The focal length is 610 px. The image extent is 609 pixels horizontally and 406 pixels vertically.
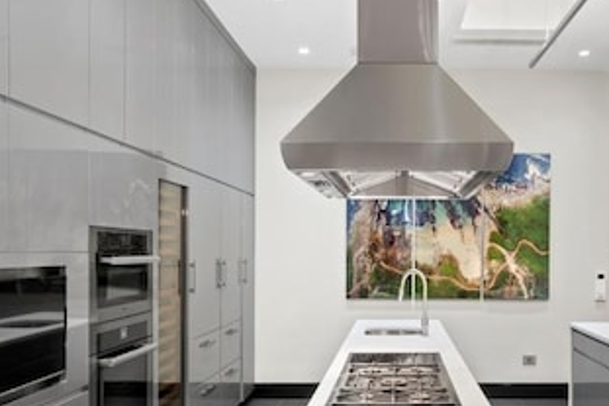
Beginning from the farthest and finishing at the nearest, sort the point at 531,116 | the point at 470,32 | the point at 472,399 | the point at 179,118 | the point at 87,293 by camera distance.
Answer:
the point at 531,116 → the point at 470,32 → the point at 179,118 → the point at 87,293 → the point at 472,399

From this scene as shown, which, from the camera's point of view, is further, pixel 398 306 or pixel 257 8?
pixel 398 306

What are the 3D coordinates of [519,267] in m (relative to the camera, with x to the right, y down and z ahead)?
(2.07, 0.62, 5.62)

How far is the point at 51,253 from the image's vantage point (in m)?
2.57

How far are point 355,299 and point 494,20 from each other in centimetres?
281

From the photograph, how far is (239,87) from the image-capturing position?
560cm

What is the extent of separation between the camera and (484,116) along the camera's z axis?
2.13 meters

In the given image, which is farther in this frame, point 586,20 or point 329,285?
point 329,285

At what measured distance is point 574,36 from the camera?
4.77 metres

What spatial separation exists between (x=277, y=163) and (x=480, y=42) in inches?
87.3

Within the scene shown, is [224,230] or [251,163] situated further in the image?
[251,163]

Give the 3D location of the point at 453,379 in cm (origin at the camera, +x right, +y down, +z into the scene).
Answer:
(66, 77, 258)

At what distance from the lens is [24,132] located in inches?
95.5

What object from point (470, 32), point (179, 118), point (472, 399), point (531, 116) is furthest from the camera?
point (531, 116)

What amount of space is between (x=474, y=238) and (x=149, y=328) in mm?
3330

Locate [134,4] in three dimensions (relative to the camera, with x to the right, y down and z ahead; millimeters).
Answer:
(-842, -1001, 3427)

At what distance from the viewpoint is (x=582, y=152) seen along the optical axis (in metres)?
5.65

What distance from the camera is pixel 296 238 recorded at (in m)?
6.02

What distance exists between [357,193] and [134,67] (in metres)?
1.31

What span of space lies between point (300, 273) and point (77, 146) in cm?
345

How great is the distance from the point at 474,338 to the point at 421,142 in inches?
162

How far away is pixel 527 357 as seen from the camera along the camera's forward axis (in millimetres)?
5564

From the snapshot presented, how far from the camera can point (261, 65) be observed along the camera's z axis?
19.9 ft
